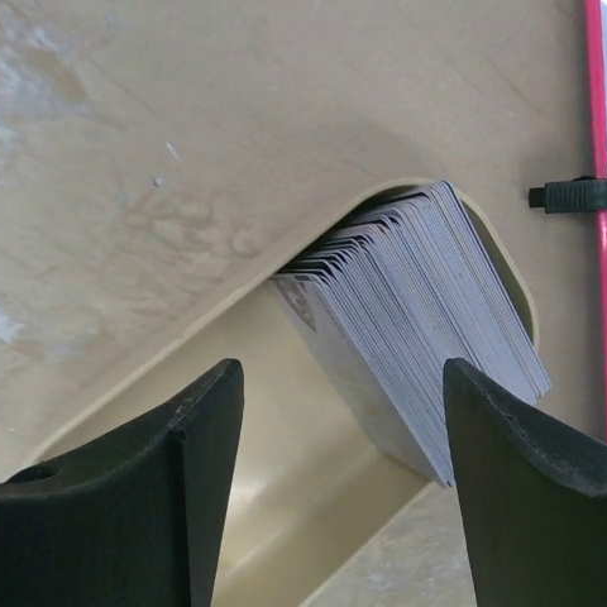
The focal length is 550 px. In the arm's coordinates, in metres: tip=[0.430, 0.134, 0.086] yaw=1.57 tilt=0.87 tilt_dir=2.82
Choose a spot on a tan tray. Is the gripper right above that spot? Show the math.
Tan tray: pixel (320, 490)
Spot straight below the gripper: (280, 338)
Error right in the image: about 0.017 m
Error up in the image: about -0.065 m
Image right, in the arm's axes = (cos(yaw), sin(yaw)) = (cos(1.57), sin(1.57)) = (0.001, 1.000)
Image up, in the arm's axes = (-sin(yaw), cos(yaw)) = (-1.000, 0.001)
Move = error right * image right + error up * image up = 0.017 * (0.001, 1.000) + (-0.065) * (-1.000, 0.001) = (0.065, 0.017) m
Goal = tip + move = (0.430, 0.134) + (0.065, 0.017) = (0.495, 0.151) m
Length of the move = sqrt(0.065^2 + 0.017^2) = 0.067 m
Lined up (within 0.02 m)? 0.067 >= 0.02, so no
